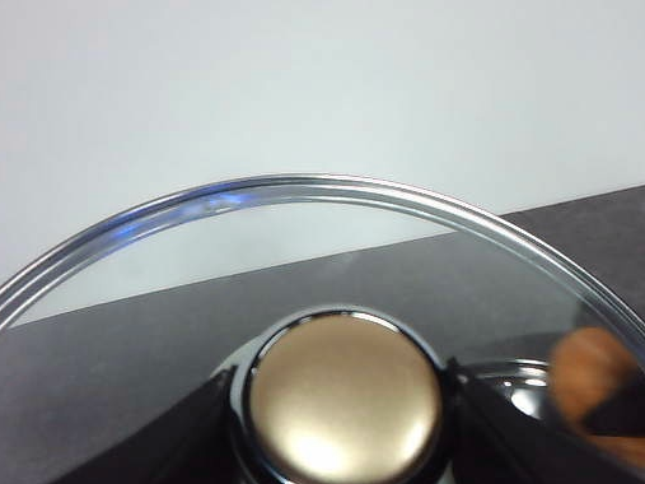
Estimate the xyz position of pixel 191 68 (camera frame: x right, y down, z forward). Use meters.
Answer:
(-0.158, -0.210, 0.717)

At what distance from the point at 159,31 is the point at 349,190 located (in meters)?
0.578

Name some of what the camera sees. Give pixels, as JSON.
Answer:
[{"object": "lifted lid", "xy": [308, 206]}]

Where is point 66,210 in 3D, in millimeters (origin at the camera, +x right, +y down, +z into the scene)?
(-335, -40, 776)

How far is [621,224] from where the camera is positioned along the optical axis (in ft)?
2.970

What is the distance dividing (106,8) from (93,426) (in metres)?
0.471

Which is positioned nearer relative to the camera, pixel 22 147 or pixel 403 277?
pixel 22 147

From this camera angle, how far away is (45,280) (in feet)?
0.536

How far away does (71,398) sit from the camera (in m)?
0.709

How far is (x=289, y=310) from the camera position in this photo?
2.664 feet

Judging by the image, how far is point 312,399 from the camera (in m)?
0.097

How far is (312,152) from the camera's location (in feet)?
2.638

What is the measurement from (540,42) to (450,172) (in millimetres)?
210

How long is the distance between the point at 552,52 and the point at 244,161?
0.452 meters

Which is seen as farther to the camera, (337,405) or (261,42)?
(261,42)

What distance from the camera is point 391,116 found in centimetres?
80.2

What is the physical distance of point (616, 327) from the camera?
172 millimetres

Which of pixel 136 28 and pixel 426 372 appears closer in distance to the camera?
pixel 426 372
